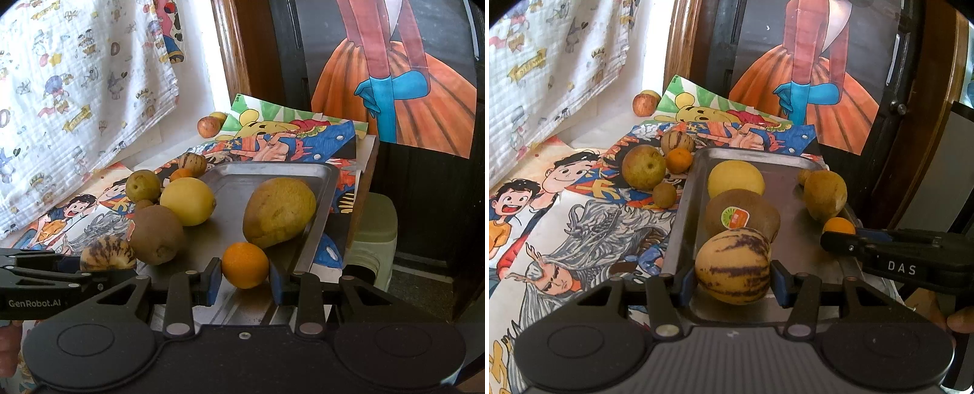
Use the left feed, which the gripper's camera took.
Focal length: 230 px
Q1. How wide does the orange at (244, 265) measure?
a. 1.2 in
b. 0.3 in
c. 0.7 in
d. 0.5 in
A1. a. 1.2 in

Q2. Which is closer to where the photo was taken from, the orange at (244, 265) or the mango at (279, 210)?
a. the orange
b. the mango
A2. a. the orange

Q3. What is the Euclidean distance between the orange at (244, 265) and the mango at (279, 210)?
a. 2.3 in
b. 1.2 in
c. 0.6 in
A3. a. 2.3 in

